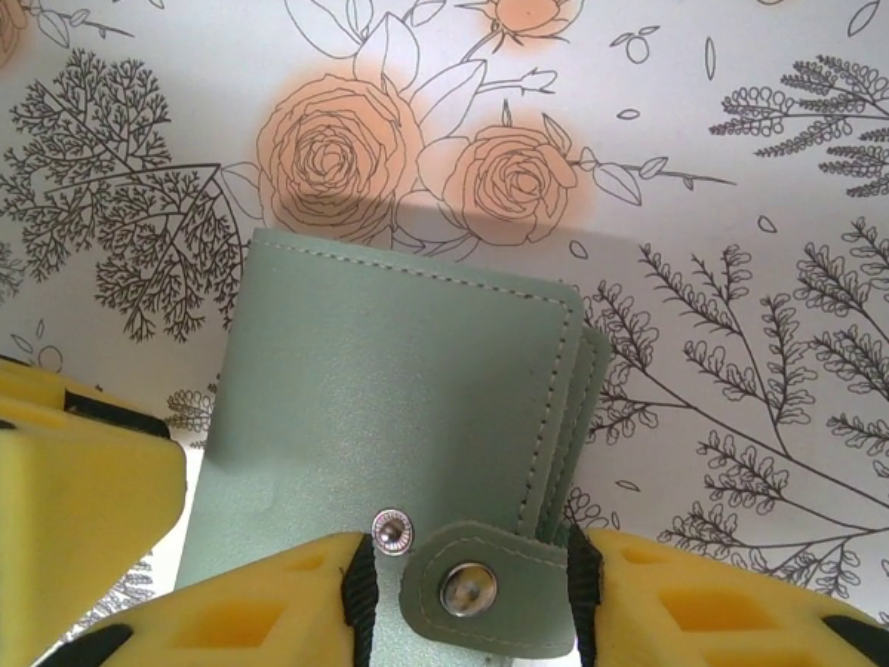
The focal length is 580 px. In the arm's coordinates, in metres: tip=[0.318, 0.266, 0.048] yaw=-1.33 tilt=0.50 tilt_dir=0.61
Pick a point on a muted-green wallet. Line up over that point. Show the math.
Muted-green wallet: pixel (420, 389)
Going straight down, the gripper lands at: (475, 550)
Error right in the image ≈ -0.011 m
Error up in the image ≈ 0.025 m
Image right, in the arm's axes = (cos(yaw), sin(yaw)) = (cos(-1.33), sin(-1.33)) = (0.238, -0.971)
Image up, in the arm's axes = (-sin(yaw), cos(yaw)) = (0.971, 0.238)
Move = error right · image right + error up · image up = -0.011 · (0.238, -0.971) + 0.025 · (0.971, 0.238) = (0.022, 0.017) m
Goal = tip + move = (0.318, 0.266) + (0.022, 0.017) = (0.340, 0.283) m
Length of the move = √(0.022² + 0.017²) = 0.028 m
Lined up before moving (within 0.02 m)? 0.028 ≥ 0.02, so no
